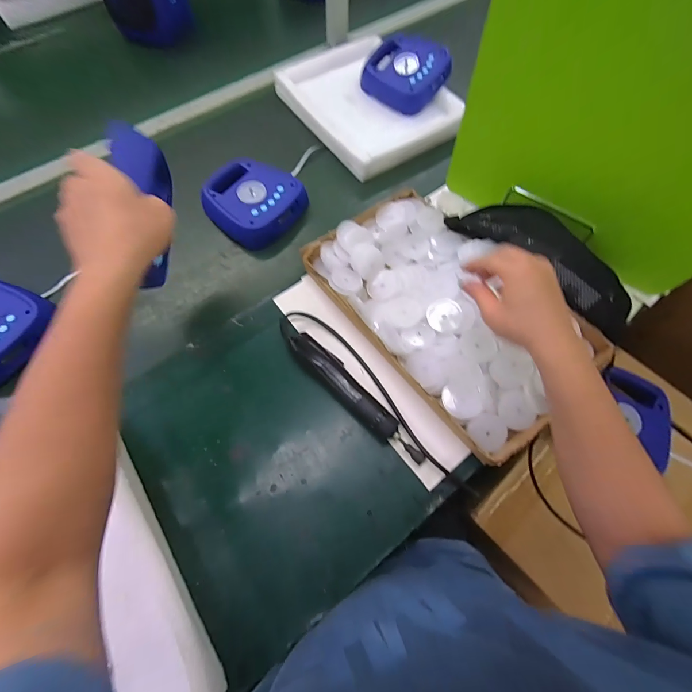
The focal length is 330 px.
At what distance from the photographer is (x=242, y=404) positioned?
1.597 feet

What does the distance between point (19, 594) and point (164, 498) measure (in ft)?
0.767

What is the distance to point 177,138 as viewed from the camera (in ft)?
2.458

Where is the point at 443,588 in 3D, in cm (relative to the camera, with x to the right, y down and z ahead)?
(9.9, 24.7, 34.1)

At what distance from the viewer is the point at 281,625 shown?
374 mm

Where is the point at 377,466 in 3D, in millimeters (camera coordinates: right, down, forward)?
(43, 162, 449)

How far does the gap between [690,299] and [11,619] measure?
1429 mm

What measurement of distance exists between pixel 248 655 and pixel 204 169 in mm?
901

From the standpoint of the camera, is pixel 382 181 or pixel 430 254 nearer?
pixel 430 254

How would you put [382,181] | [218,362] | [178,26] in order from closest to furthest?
[218,362] → [382,181] → [178,26]

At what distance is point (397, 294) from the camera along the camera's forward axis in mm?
527

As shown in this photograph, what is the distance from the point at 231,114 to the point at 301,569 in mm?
910

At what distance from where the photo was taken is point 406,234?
568 mm

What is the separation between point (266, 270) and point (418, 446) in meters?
0.384

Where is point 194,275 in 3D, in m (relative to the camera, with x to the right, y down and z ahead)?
(-0.266, -0.124, 0.587)

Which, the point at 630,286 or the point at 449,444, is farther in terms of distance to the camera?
the point at 630,286

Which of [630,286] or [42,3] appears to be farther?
[42,3]

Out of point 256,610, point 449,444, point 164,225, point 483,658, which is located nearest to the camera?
point 483,658

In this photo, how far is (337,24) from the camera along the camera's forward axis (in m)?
0.796

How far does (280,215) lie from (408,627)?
1.951 feet

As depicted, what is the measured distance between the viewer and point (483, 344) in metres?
0.477

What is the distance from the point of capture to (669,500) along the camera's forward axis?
320mm

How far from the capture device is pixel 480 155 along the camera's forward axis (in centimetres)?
54.6
